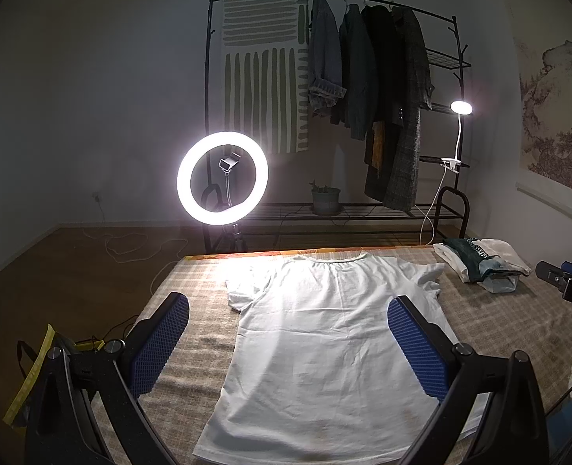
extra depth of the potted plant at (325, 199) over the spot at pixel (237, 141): 61 centimeters
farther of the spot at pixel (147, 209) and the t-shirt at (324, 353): The spot at pixel (147, 209)
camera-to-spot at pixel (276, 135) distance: 107 centimeters
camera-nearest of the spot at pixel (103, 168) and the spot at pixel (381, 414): The spot at pixel (381, 414)
